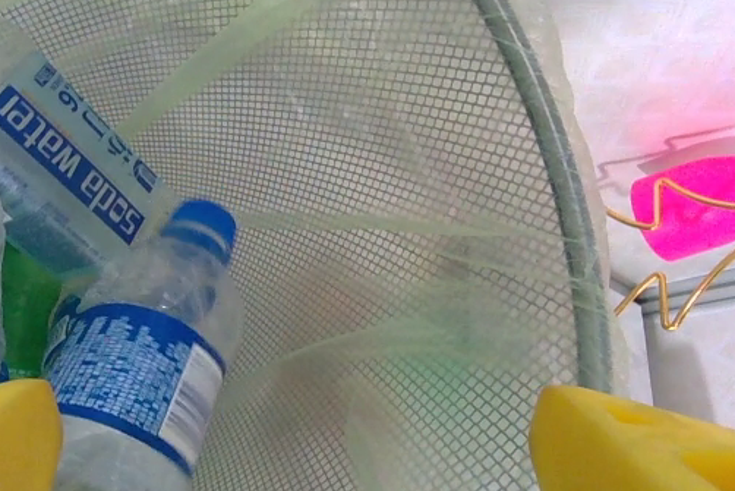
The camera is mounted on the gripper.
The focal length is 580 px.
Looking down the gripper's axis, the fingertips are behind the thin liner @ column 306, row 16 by 5.5 inches.
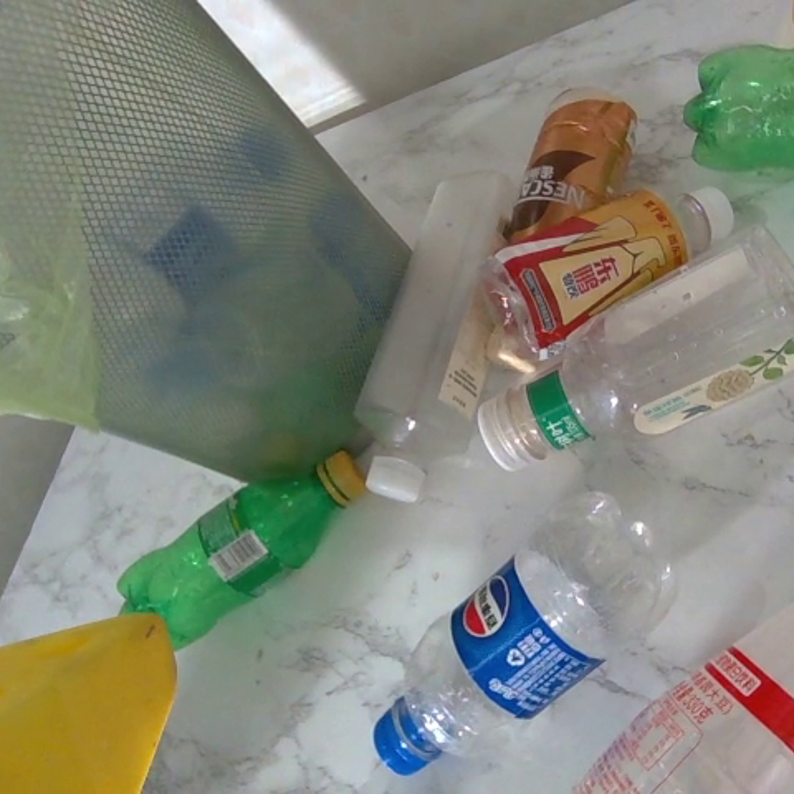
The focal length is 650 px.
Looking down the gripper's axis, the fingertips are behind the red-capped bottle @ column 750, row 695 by 3.5 inches.
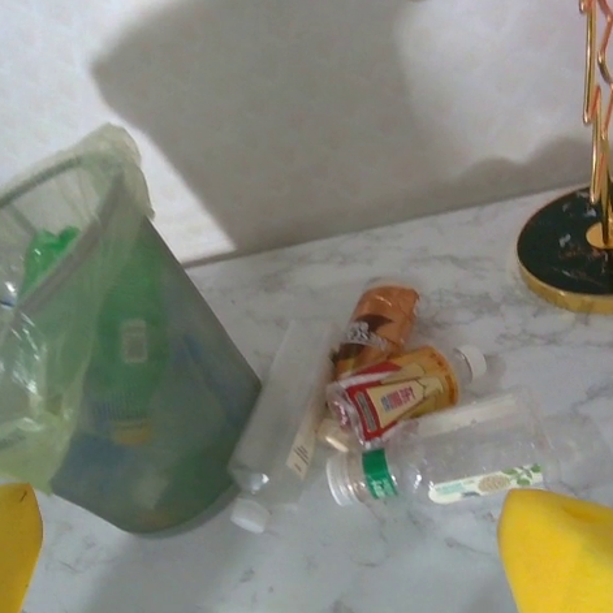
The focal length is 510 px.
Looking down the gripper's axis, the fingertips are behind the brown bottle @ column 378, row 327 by 13.9 inches.
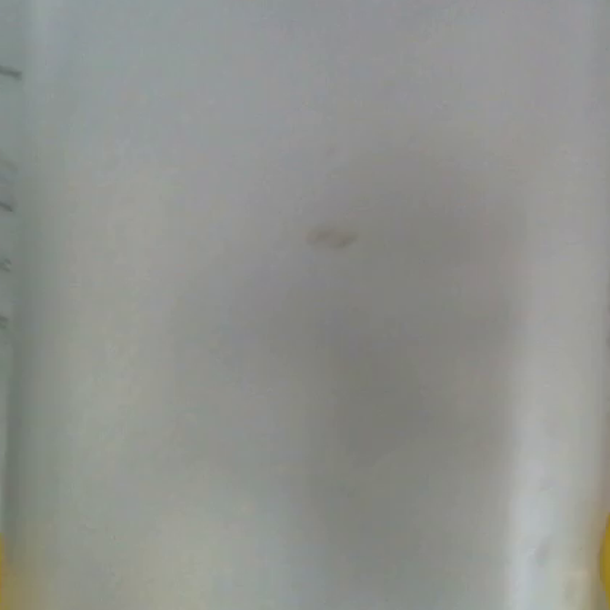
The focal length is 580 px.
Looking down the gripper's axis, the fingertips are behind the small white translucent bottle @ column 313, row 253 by 0.4 inches.
